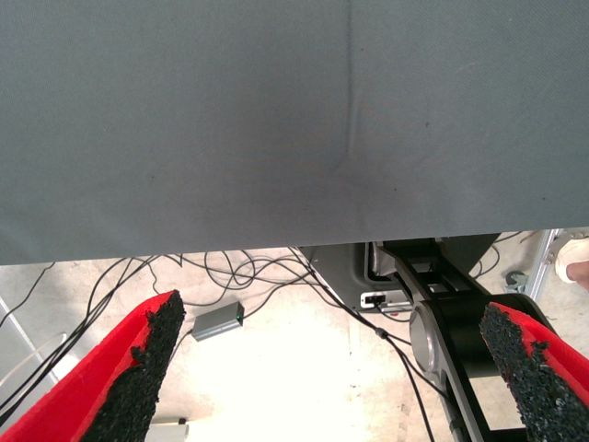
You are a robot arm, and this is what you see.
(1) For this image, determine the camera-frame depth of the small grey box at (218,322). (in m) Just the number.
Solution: 1.398
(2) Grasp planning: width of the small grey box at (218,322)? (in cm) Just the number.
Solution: 9.3
